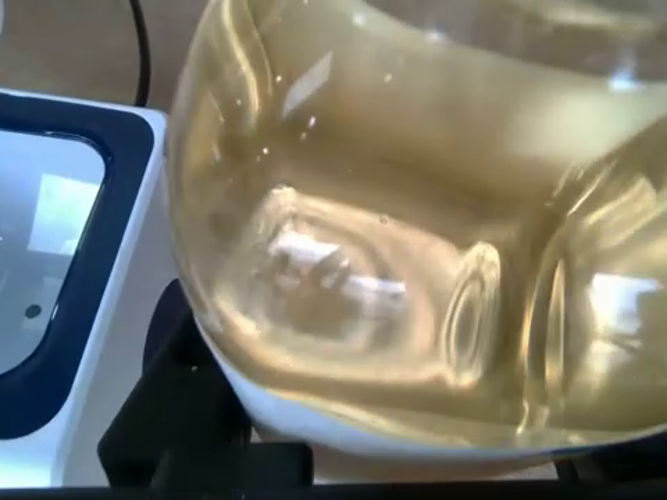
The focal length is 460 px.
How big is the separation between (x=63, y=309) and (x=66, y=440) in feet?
0.099

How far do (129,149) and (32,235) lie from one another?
0.035m

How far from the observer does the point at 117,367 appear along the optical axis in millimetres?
113

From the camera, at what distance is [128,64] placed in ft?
0.763

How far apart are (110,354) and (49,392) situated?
14mm

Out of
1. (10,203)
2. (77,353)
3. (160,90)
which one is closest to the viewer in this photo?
(77,353)

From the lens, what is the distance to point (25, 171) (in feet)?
0.433

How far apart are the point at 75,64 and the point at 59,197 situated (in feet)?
0.450

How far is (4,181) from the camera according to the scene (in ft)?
0.429

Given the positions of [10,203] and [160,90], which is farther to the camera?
[160,90]

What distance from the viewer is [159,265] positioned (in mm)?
131

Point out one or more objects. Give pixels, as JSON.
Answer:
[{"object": "bottle", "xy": [484, 238]}]

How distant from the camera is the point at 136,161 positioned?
129 millimetres

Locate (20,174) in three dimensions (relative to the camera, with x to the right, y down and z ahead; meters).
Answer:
(-0.091, -0.022, 0.132)

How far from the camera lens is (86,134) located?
0.438ft

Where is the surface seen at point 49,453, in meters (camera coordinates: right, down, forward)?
(-0.059, 0.042, 0.094)

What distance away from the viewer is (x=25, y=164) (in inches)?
5.22
